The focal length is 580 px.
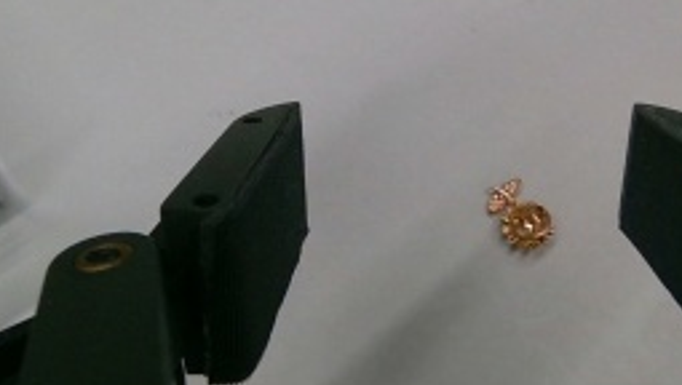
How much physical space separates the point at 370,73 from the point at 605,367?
105 millimetres

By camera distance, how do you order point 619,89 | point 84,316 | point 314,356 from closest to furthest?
1. point 84,316
2. point 314,356
3. point 619,89

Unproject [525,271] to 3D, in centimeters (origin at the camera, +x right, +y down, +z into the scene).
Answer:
(4.9, 2.1, 15.0)

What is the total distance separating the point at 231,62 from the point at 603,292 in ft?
0.413

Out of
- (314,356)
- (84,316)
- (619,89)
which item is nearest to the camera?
(84,316)

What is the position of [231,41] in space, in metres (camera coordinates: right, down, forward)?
(-0.033, -0.047, 0.183)

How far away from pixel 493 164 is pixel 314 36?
7.0 cm

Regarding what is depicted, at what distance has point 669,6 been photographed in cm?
18.4

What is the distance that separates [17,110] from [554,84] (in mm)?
157

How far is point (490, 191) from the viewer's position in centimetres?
16.0

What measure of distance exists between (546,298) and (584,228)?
23 millimetres

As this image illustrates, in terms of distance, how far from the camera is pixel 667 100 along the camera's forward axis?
17.0 centimetres

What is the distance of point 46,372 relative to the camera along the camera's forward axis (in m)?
0.060

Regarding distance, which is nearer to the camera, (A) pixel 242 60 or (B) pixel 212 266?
(B) pixel 212 266

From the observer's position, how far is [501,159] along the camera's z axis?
0.164 metres

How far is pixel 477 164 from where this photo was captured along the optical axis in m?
0.163

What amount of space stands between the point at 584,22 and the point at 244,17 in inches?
4.41

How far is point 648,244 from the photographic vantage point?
94 mm

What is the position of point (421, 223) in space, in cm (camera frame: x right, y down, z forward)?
(2.2, 0.8, 15.7)

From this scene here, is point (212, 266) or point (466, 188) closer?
point (212, 266)

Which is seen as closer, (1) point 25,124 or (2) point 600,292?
(2) point 600,292

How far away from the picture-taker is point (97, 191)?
0.541 ft

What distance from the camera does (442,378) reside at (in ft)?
0.464
